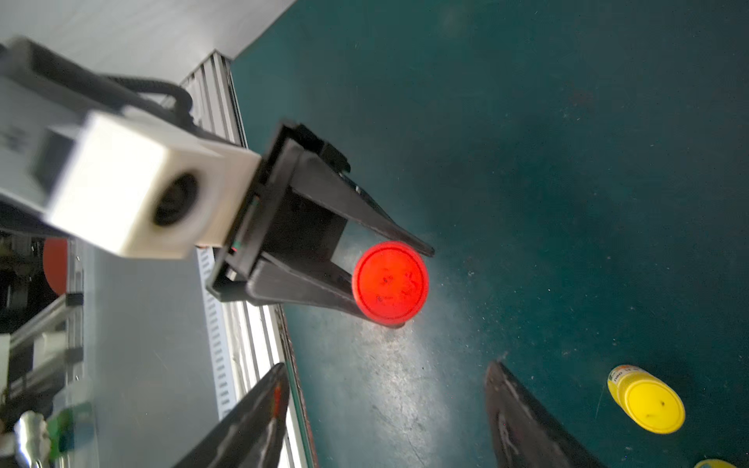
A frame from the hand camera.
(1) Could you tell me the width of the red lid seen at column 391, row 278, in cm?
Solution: about 3.2 centimeters
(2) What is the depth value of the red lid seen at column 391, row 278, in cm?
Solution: about 11.2 centimeters
